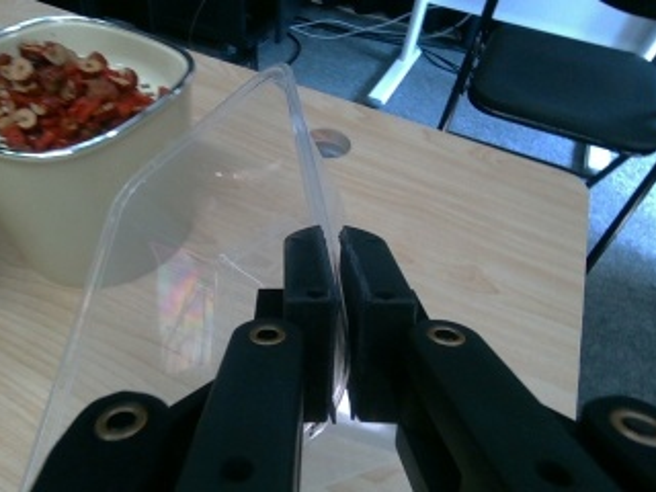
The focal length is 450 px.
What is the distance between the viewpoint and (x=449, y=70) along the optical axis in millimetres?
1847

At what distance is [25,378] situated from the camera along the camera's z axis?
258 millimetres

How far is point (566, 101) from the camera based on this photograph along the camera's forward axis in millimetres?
898

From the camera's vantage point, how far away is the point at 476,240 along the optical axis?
0.39m

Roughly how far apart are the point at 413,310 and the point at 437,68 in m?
1.96

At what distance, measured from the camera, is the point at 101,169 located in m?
0.23

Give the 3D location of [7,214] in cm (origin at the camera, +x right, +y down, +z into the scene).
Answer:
(-19.7, -2.0, 25.5)

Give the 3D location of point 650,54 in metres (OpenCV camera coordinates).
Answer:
(1.040, -0.622, 1.539)

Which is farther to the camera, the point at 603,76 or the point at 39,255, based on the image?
the point at 603,76

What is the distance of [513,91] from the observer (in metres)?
0.90

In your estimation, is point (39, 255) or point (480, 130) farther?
point (480, 130)

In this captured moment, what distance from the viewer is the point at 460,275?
14.11 inches

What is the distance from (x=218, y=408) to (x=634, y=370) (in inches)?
49.04

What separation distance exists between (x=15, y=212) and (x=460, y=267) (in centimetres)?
31.4

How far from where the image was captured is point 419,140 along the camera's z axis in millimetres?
472

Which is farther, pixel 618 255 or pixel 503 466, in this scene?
pixel 618 255

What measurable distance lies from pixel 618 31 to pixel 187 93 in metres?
1.73
